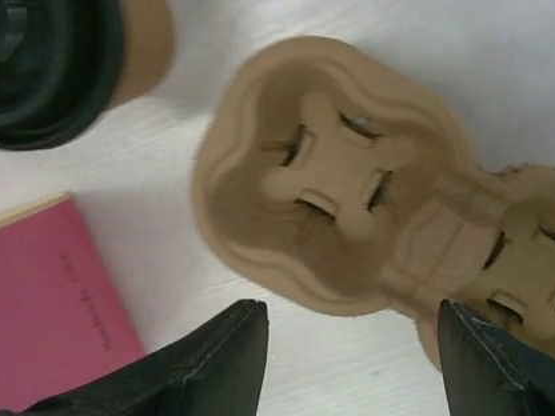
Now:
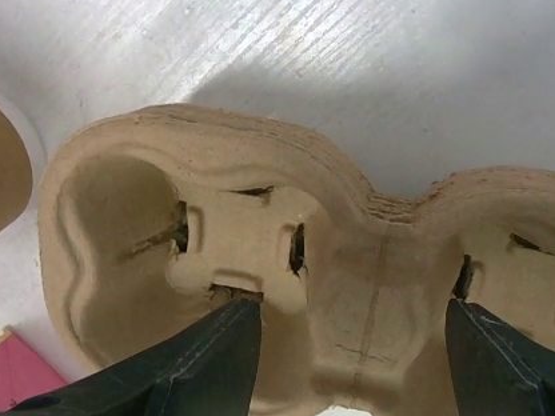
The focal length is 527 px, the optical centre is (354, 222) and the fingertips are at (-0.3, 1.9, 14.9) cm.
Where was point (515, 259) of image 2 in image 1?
[536, 244]
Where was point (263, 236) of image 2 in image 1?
[356, 172]
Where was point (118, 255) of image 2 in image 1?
[261, 144]
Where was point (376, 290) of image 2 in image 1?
[462, 223]
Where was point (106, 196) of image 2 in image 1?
[274, 96]
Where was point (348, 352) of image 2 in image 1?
[422, 266]
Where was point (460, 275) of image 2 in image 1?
[496, 243]
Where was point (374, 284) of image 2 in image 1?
[462, 218]
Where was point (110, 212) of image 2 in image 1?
[270, 109]
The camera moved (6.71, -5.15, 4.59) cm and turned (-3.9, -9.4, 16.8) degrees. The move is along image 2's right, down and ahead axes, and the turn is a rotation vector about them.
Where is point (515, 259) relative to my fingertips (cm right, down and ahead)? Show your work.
Match in image 1: (536, 244)
Lens distortion: small
Without the rotation = (536, 244) rotated by (3.9, 9.4, -16.8) degrees = (632, 138)
Parallax in y = 138 - 259 = -121 px
Pixels from centre = 138 - 222 = -84 px
Depth = (focal length · move down - pixels from centre · move ahead) / parallax = (527 · (-5.15) - (-84) · 4.59) / (-121) = (-2714.05 - (-385.56)) / (-121) = -2328.49 / (-121) = 19.2 cm
Right of the camera = (x - centre x) · depth / focal length = (515 - 354) · 19.2 / 527 = 5.9 cm
Down from the camera = (y - centre y) · depth / focal length = (259 - 222) · 19.2 / 527 = 1.3 cm
Offset = (right, down, depth) - fingertips = (5.9, 1.3, 19.2) - (-0.3, 1.9, 14.9) = (6.2, -0.6, 4.3) cm
Between the fingers? no
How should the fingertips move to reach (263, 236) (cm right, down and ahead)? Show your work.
Match in image 1: (356, 172)
Lens distortion: small
Without the rotation = (356, 172) rotated by (3.9, 9.4, -16.8) degrees = (422, 124)
Parallax in x = 422 - 263 = 159 px
Pixels from centre = 422 - 354 = 68 px
Depth = (focal length · move right - pixels from centre · move ahead) / parallax = (527 · 6.71 - 68 · 4.59) / 159 = (3536.17 - 312.12) / 159 = 3224.05 / 159 = 20.3 cm
Right of the camera = (x - centre x) · depth / focal length = (263 - 354) · 20.3 / 527 = -3.5 cm
Down from the camera = (y - centre y) · depth / focal length = (236 - 222) · 20.3 / 527 = 0.5 cm
Offset = (right, down, depth) - fingertips = (-3.5, 0.5, 20.3) - (-0.3, 1.9, 14.9) = (-3.2, -1.4, 5.4) cm
Between the fingers? no
